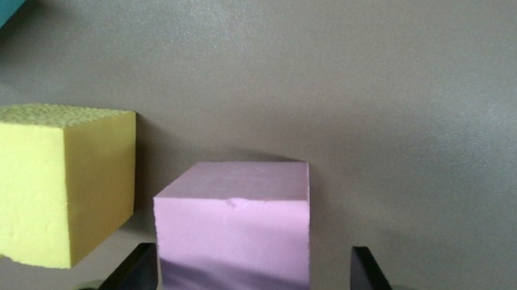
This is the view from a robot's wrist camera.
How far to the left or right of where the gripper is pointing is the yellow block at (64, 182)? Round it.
Roughly 3 in to the left.

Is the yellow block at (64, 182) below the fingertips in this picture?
No.

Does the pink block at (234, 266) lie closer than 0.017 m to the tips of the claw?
no

